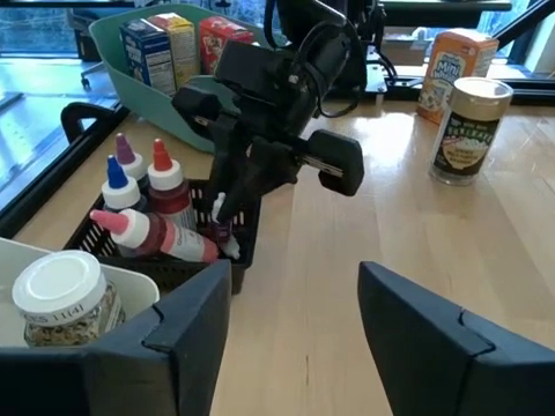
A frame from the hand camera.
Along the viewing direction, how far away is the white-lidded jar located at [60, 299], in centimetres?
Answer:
The white-lidded jar located at [60, 299] is at a depth of 18.1 cm.
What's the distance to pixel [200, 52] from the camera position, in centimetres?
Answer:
Pixel [200, 52] lies at roughly 56.5 cm from the camera.
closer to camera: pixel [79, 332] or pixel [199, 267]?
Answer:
Between pixel [79, 332] and pixel [199, 267], the one closer to the camera is pixel [79, 332].
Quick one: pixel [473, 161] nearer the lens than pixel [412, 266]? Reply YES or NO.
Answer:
NO
